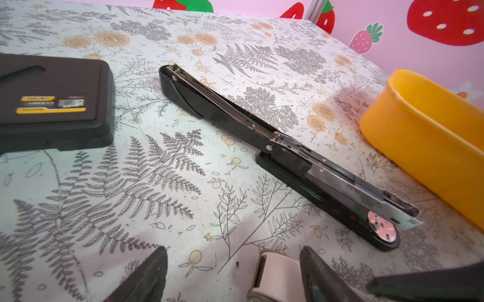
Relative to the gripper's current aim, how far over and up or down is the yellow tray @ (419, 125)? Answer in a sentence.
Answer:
Pointing the fingers straight at the yellow tray @ (419, 125) calls for a shift of 0.214 m to the right and 0.032 m up.
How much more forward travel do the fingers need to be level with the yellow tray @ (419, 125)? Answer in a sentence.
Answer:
The gripper's remaining advance to be level with the yellow tray @ (419, 125) is 0.125 m.
